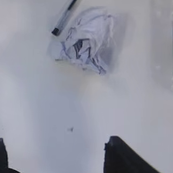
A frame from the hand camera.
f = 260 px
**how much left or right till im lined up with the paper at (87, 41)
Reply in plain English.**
Probably 0.04 m to the right.

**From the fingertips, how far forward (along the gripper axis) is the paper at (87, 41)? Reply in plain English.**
0.20 m along the approach axis.

